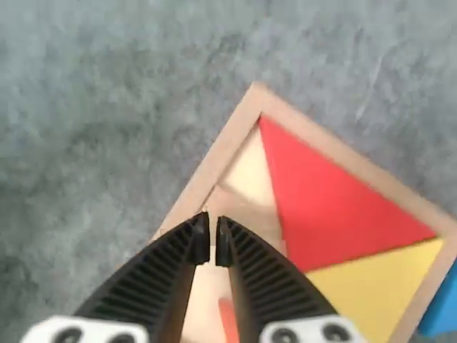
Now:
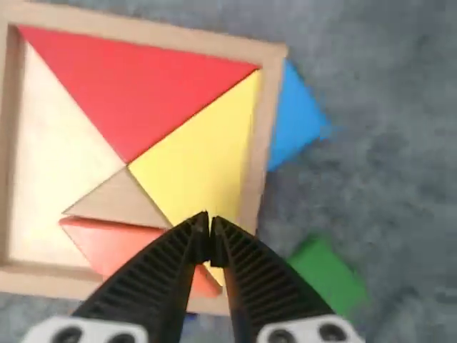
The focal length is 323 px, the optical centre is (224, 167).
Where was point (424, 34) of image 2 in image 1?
out of view
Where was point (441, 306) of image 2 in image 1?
out of view
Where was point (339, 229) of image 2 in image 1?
out of view
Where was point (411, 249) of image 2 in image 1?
out of view
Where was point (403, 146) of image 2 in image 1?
out of view
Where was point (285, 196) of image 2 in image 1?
out of view
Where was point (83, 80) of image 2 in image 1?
[297, 184]
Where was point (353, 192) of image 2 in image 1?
out of view
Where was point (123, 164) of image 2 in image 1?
hidden
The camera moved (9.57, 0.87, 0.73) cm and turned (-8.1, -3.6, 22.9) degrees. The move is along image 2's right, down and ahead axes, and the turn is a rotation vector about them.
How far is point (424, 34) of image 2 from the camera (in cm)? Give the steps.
In image 1: out of view, so can't triangulate
Depth ≈ 14.4 cm
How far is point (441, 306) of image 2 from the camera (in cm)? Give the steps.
In image 1: out of view, so can't triangulate
Depth ≈ 15.8 cm
